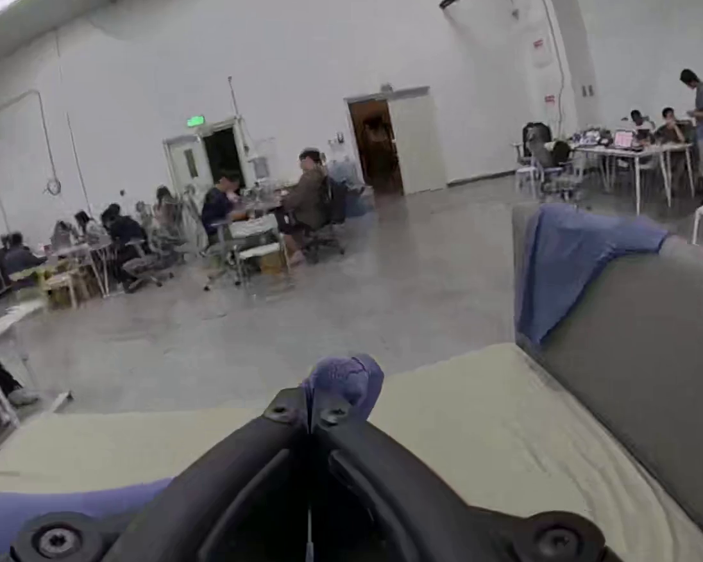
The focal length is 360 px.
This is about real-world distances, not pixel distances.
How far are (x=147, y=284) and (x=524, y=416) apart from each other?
4.877m

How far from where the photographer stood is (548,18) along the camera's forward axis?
528.4 centimetres

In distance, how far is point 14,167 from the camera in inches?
209.81

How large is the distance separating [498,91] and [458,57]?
1.100m

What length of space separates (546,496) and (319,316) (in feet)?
7.797

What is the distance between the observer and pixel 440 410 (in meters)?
1.010

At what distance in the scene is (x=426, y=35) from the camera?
6086mm

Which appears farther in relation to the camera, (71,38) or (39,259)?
(71,38)

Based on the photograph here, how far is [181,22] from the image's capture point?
523.1 cm

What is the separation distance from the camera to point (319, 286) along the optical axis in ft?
11.604

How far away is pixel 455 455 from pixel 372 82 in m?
6.851

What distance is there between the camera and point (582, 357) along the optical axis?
82.4cm

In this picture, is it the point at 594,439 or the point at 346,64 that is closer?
the point at 594,439

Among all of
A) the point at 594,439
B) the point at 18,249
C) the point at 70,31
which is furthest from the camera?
the point at 70,31

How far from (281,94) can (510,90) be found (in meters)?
4.819

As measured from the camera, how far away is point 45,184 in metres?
5.632

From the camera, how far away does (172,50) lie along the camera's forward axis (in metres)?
5.387

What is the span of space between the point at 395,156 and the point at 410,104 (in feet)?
3.583

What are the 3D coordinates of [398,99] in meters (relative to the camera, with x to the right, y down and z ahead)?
(0.972, -3.479, 6.445)

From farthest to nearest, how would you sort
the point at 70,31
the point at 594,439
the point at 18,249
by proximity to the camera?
the point at 70,31
the point at 18,249
the point at 594,439

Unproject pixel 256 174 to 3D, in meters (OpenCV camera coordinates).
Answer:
(-1.730, -1.944, 6.316)

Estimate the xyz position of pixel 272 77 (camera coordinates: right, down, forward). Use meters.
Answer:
(-1.392, -3.756, 5.932)

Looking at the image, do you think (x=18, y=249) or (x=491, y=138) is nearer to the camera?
(x=18, y=249)
